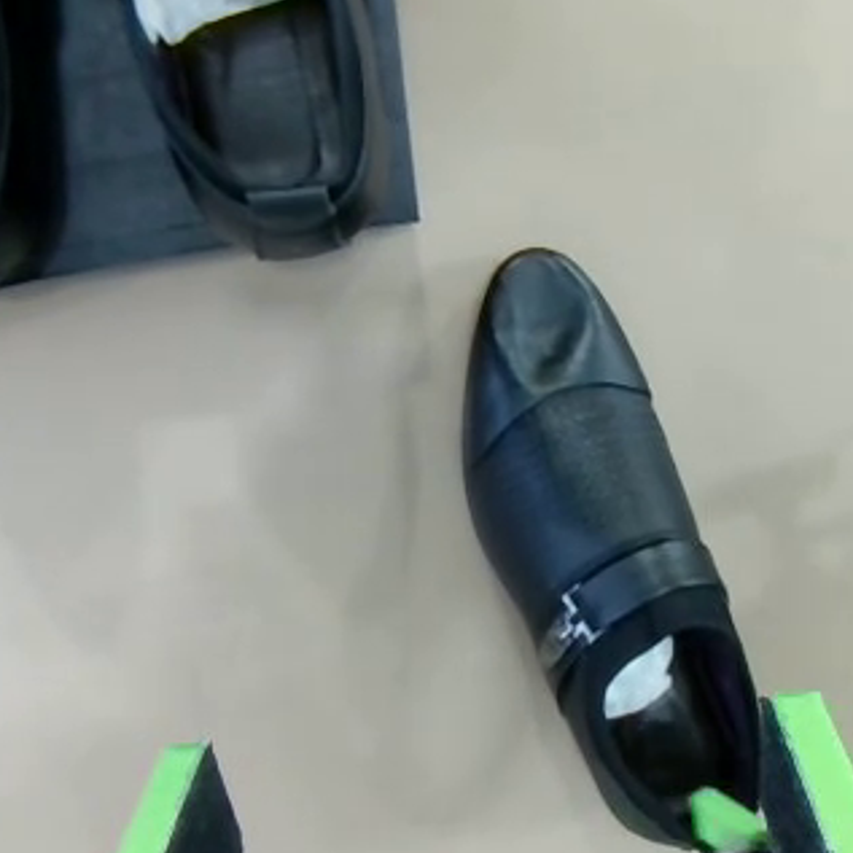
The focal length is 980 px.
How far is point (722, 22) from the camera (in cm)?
45.6
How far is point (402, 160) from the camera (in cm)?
37.2
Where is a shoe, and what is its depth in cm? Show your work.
Location: (579, 507)
Edge pixels: (505, 586), (692, 516)
Size in the image = √((692 − 505)² + (586 − 516)²) = 200 px
Real size ≈ 8.4 cm
Depth = focal length × real size ÷ size in the image = 980 × 8.4 ÷ 200 = 41.2 cm
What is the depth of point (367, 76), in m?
0.281
